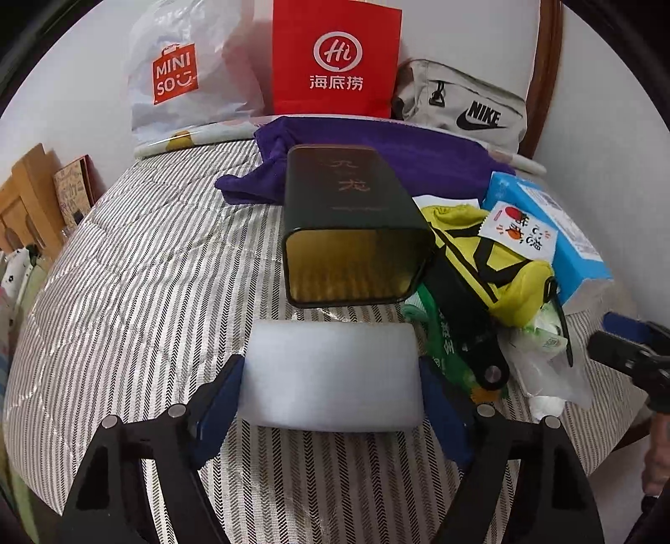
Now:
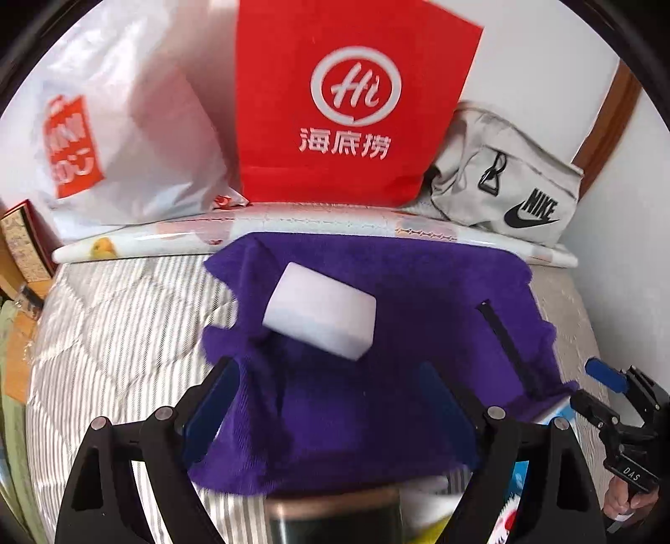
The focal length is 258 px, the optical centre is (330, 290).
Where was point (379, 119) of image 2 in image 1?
[353, 67]
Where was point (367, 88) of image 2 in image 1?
[343, 51]
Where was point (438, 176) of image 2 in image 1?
[404, 107]
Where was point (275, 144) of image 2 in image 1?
[296, 86]
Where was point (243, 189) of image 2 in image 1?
hidden
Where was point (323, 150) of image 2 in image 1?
[324, 87]
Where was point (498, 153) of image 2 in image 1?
[439, 82]
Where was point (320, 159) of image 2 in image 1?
[322, 93]
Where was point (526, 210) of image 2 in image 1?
[472, 116]
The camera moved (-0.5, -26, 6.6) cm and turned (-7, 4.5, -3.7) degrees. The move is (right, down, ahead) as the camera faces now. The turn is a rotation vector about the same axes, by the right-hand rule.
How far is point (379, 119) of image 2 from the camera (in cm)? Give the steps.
Same point in image 1: (353, 67)
Lens distortion: too large to triangulate
Estimated depth: about 21.3 cm
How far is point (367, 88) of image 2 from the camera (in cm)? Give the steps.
Same point in image 1: (343, 51)
Lens distortion: too large to triangulate
Estimated depth: about 18.3 cm
